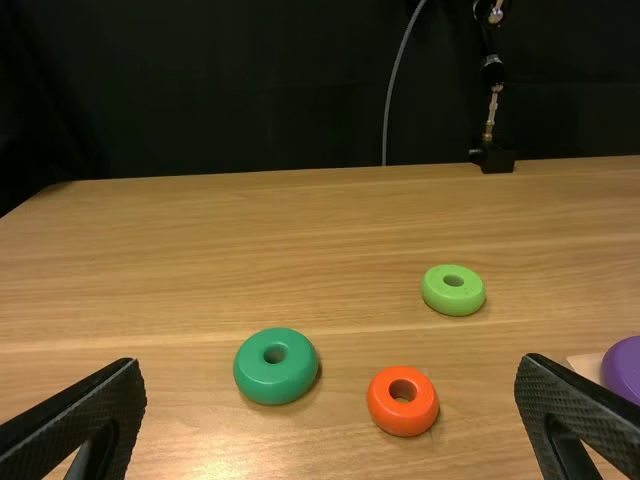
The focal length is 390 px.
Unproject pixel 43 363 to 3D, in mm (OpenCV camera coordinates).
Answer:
(-211, 95, 292)

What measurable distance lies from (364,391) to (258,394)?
0.230 ft

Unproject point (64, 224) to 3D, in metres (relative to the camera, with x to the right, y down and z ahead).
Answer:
(-0.323, -0.017, 0.484)

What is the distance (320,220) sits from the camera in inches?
18.47

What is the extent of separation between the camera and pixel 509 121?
728 millimetres

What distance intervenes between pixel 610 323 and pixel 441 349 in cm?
14.2

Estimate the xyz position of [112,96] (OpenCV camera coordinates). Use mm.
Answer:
(-354, -238, 651)

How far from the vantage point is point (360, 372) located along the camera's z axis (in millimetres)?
276

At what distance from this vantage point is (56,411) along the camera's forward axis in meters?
0.063

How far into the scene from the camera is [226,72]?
637mm

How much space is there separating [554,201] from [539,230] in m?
0.088

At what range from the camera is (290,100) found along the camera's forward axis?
2.173 feet

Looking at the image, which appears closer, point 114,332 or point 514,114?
point 114,332

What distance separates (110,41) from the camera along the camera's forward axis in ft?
1.996

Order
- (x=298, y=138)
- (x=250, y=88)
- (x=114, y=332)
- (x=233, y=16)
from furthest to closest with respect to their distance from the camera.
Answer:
1. (x=298, y=138)
2. (x=250, y=88)
3. (x=233, y=16)
4. (x=114, y=332)

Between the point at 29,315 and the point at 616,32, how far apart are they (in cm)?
91.2

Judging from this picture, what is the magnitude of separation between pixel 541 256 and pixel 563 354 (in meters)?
0.133

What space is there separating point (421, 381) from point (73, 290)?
32.6 centimetres

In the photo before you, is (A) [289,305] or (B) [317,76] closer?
(A) [289,305]

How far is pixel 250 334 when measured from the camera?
312 mm

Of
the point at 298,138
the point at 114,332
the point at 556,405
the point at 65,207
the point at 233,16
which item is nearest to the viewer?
the point at 556,405

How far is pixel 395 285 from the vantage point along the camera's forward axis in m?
0.359

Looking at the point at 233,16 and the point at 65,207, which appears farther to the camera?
the point at 233,16
